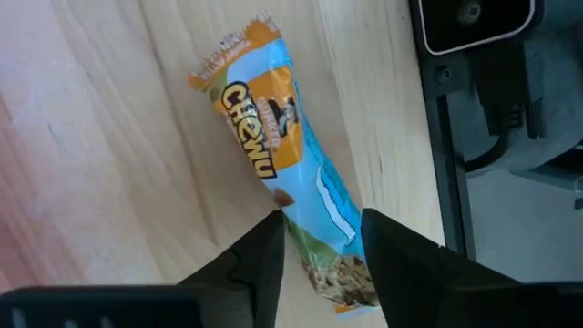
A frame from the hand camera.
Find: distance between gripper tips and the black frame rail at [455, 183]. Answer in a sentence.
The straight-line distance between the gripper tips and the black frame rail at [455, 183] is 8.9 cm.
